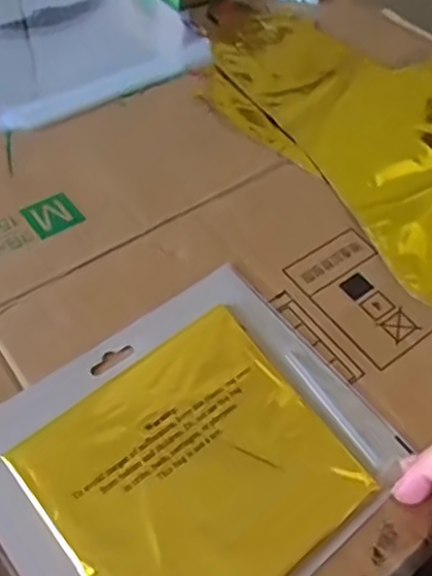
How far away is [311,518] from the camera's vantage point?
325mm

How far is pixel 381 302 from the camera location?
0.410 metres

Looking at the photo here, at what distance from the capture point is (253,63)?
1.821 feet

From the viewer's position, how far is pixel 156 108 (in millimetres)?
509

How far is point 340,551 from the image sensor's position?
32.0 cm

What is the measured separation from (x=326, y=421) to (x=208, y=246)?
0.453ft

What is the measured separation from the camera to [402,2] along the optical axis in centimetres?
112.9

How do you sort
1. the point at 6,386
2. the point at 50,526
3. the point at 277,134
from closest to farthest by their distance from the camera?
the point at 50,526 < the point at 6,386 < the point at 277,134

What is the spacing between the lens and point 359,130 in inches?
21.50

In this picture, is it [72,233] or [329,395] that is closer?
[329,395]

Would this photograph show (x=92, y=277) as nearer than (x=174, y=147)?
Yes

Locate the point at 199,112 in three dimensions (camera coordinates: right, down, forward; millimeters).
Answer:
(-14, -142, 511)

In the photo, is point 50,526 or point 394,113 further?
point 394,113

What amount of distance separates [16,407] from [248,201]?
0.676 feet

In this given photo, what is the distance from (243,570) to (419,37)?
0.517m

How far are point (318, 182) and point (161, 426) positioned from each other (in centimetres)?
22.3

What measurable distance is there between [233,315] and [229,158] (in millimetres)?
141

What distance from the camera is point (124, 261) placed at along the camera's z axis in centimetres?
41.1

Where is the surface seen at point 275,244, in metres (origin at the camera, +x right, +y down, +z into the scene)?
(0.040, -0.029, 0.430)

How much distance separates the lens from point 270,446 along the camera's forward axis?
0.340 m

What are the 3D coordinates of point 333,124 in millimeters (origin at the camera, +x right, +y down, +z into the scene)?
(102, -142, 546)

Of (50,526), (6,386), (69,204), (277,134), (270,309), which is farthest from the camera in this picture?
(277,134)

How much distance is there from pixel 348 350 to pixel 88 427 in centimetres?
15.9
